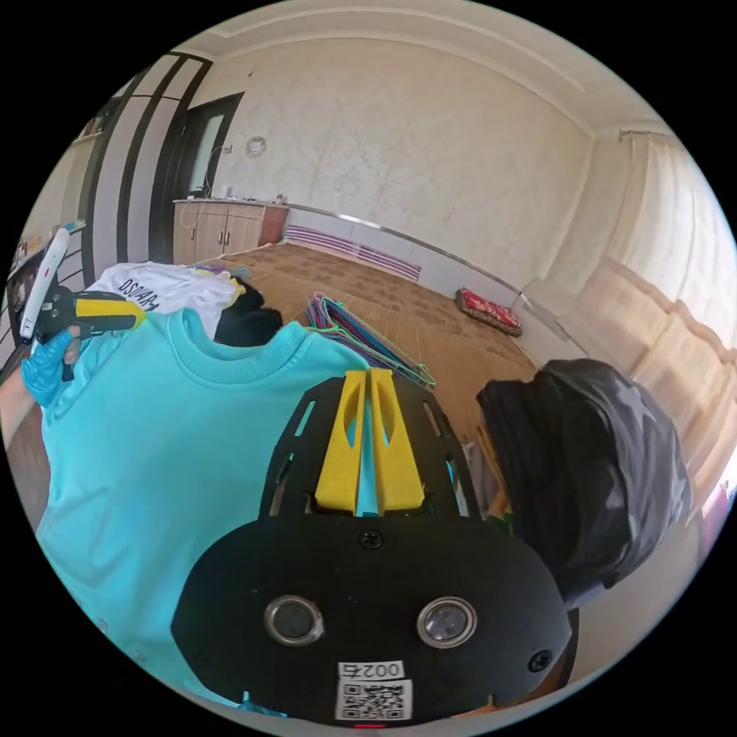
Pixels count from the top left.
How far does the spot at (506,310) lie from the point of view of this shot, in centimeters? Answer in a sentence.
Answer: From where the picture was taken, the spot at (506,310) is about 196.2 cm away.
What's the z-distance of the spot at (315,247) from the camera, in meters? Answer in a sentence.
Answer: The estimated depth of the spot at (315,247) from the camera is 1.931 m.
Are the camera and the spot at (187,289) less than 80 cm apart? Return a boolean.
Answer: True
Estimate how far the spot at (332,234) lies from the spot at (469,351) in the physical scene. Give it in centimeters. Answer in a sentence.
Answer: The 3D distance between the spot at (469,351) and the spot at (332,234) comes to 174.8 cm.
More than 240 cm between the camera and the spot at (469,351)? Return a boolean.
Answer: False
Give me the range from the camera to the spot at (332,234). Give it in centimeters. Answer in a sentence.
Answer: The depth of the spot at (332,234) is 187.6 cm.
